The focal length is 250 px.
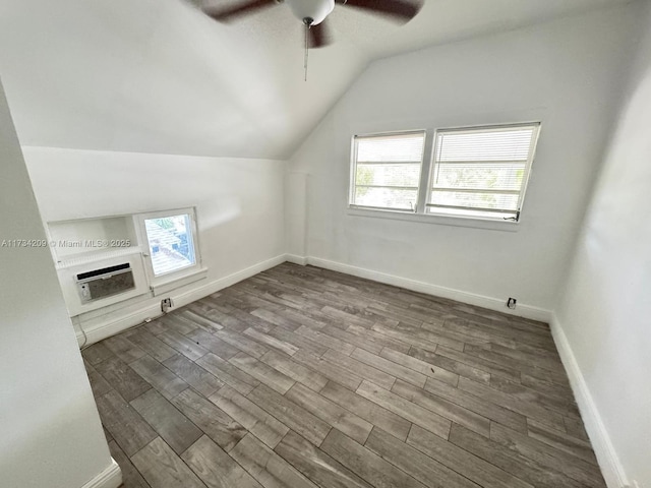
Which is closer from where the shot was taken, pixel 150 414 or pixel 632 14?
pixel 150 414

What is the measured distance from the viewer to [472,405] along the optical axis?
1.63m

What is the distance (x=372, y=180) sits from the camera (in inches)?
127

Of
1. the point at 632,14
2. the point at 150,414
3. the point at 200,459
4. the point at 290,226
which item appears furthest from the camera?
the point at 290,226

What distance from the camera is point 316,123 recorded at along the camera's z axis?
10.9 feet

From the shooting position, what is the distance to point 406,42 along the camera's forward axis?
95.5 inches

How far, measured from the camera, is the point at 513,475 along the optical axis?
1245mm

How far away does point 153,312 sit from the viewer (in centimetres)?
247

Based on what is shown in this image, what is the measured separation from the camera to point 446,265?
291 centimetres

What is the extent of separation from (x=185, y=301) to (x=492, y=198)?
11.3 feet

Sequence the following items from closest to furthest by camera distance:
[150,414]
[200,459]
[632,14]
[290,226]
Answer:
[200,459] → [150,414] → [632,14] → [290,226]

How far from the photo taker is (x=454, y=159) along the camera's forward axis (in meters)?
2.66

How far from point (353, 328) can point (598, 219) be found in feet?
7.07

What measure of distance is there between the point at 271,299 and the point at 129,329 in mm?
1325

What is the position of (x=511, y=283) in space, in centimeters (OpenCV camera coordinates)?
(195, 41, 261)

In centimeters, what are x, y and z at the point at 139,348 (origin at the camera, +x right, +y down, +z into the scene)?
(-154, 87, 206)

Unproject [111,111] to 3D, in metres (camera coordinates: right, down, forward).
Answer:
(-1.47, -0.91, 1.71)

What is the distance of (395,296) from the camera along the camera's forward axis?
3.01 meters

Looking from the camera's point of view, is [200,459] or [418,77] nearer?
[200,459]

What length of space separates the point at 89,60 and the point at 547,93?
3.34 metres

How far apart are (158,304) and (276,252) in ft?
5.84

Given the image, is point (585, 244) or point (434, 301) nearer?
point (585, 244)

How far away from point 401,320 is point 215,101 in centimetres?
264
